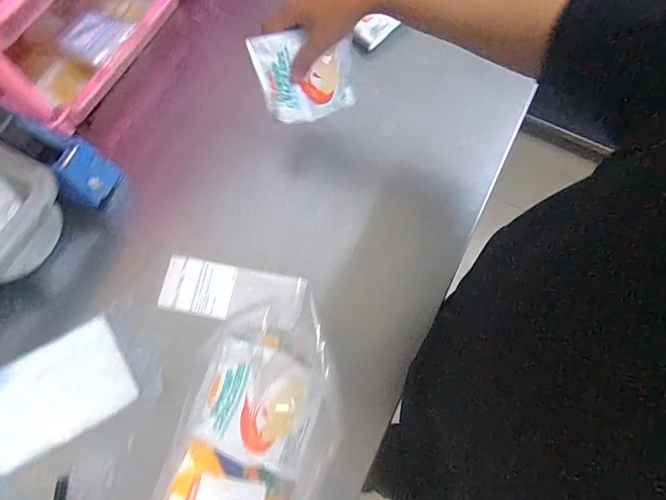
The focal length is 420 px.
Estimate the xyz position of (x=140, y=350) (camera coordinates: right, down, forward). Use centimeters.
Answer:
(-21.7, 11.3, 47.8)

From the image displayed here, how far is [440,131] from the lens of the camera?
0.670m

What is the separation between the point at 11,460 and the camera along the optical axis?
1.412 feet

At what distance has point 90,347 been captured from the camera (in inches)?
18.82

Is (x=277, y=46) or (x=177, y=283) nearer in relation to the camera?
(x=277, y=46)

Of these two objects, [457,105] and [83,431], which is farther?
[457,105]

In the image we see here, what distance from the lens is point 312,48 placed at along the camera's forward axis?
445 millimetres

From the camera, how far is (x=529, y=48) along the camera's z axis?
417 millimetres

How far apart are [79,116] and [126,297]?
0.785 feet

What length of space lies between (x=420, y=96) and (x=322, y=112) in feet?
0.708

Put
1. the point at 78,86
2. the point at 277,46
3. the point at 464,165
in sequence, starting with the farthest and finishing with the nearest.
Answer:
the point at 464,165 > the point at 78,86 > the point at 277,46

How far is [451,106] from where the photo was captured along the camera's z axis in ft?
2.065

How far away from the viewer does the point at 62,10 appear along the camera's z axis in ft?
1.910

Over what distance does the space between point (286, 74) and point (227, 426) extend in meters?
0.357

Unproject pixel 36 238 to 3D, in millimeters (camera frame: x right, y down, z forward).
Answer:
(-323, -12, 461)

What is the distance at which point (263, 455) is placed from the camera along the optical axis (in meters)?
0.358

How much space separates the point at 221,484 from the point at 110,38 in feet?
1.767

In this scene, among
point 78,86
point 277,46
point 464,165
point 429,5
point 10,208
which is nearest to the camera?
point 429,5

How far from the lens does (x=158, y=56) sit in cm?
67.7

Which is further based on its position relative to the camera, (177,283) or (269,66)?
(177,283)

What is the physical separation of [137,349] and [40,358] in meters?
0.106

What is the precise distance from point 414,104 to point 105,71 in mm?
429

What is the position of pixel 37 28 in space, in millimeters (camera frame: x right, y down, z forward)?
(-411, -307, 587)
